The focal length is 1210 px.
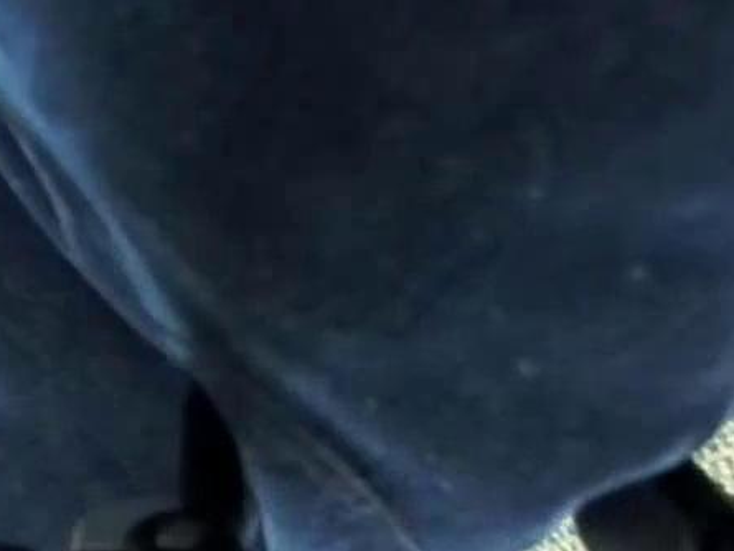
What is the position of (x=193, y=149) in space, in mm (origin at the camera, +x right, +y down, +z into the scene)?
(-19, -14, 133)

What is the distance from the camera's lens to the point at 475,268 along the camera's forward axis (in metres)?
0.134

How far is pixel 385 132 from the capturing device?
5.14 inches

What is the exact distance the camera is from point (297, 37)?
0.422 feet

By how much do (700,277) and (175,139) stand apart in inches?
2.29

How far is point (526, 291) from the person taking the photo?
0.135 metres

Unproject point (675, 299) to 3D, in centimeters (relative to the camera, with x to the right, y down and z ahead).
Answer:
(3.2, 0.3, 13.6)

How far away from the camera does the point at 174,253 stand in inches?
5.43

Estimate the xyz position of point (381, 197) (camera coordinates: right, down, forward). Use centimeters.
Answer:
(0.1, -0.8, 13.3)

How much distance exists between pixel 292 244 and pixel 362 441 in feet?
0.085

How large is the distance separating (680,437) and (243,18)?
0.069 meters

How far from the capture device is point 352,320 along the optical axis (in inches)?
5.40

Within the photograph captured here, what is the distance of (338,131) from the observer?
0.131 metres

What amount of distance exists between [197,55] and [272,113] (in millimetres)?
10

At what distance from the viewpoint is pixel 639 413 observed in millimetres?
143

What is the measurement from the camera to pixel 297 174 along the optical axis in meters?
0.133

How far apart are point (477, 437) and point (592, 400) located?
1.4 cm
